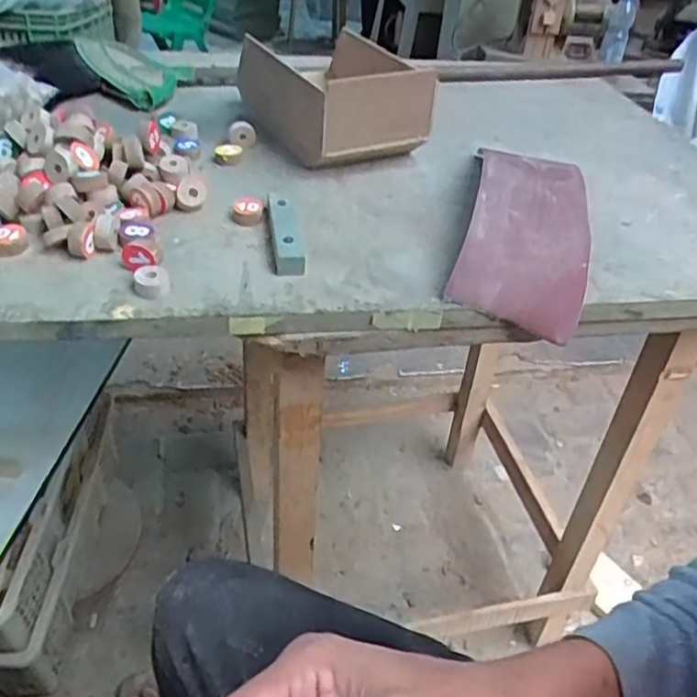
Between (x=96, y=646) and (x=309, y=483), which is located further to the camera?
(x=96, y=646)

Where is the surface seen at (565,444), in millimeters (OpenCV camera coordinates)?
(464, 205, 1448)

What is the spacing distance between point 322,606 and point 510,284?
293 mm

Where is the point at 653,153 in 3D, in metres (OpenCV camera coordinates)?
(0.319, -0.204, 0.707)

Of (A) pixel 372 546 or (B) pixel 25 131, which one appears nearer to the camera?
(B) pixel 25 131

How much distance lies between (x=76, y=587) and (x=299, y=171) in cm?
79.0

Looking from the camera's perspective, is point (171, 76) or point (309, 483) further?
point (171, 76)

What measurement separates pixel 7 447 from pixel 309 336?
0.655m

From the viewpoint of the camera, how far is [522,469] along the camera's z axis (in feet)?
3.911

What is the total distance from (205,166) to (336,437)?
850mm

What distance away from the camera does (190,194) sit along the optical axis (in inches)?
21.93

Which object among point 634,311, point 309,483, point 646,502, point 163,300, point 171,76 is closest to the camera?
point 163,300

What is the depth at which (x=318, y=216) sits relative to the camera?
22.53 inches

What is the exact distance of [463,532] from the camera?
1.271 m

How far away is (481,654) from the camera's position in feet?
3.504

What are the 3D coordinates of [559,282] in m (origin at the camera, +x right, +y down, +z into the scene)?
(0.160, -0.050, 0.512)

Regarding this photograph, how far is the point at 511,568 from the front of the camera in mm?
1212

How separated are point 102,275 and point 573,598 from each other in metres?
0.805

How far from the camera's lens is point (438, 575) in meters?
1.193

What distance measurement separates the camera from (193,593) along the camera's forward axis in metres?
0.548

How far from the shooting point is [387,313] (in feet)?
1.580

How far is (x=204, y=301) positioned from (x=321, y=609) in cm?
26.1

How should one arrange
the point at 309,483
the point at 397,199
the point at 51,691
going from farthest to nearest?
the point at 51,691, the point at 309,483, the point at 397,199
